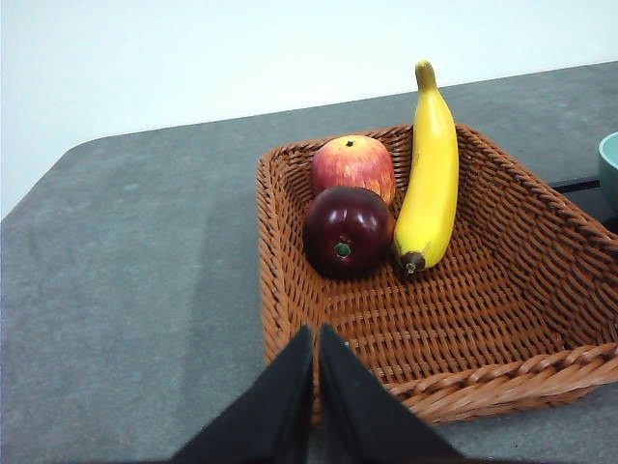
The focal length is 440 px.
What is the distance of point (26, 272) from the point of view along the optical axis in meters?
0.39

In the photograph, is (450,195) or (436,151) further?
(436,151)

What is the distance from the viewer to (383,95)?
70.2 centimetres

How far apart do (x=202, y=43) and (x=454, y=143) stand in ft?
1.39

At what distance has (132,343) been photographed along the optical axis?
0.30 m

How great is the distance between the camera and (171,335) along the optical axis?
30.2cm

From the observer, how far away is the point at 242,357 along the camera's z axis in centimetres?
27.9

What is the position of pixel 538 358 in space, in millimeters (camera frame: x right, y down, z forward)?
(96, 54, 190)

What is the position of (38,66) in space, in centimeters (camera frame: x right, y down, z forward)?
(-38.5, -23.1, 60.9)

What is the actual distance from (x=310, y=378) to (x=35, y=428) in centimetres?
23.0

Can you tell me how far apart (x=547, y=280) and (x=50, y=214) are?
1.579 feet

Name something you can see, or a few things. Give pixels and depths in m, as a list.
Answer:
- red apple (352,166): 0.336 m
- wicker basket (483,329): 0.270 m
- banana (429,175): 0.336 m
- dark maroon fruit (349,230): 0.291 m

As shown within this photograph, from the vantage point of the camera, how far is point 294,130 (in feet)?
2.05

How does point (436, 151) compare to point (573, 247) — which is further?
point (436, 151)

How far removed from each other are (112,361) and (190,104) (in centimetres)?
47.0

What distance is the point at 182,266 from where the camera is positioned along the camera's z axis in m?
0.37

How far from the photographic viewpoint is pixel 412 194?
1.074 ft

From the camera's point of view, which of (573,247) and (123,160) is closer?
(573,247)
